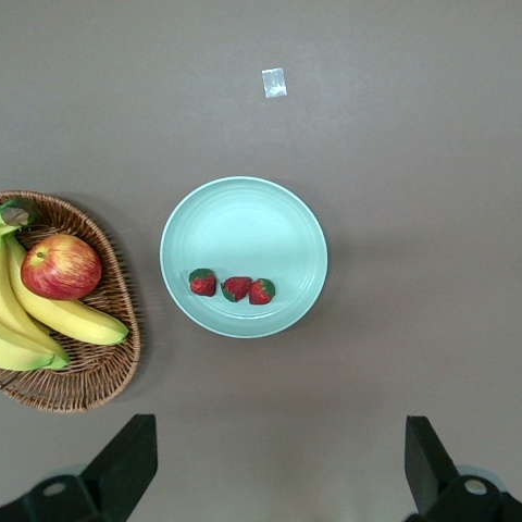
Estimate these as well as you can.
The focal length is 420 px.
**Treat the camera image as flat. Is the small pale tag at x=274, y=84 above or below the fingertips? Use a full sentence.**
In the camera image, the small pale tag at x=274, y=84 is above the fingertips.

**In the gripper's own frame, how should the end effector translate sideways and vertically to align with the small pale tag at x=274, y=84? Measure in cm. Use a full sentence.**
It's 3.0 cm left and 24.1 cm up in the gripper's frame.

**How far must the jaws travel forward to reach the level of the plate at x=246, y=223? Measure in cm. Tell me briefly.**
I'd say 35.8 cm.

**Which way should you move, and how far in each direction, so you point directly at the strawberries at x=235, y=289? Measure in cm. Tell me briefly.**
7.9 cm left and 0.3 cm up should do it.

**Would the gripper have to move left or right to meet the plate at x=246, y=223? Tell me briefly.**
Left, no doubt.

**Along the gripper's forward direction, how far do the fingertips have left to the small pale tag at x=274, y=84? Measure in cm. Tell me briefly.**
33.8 cm.

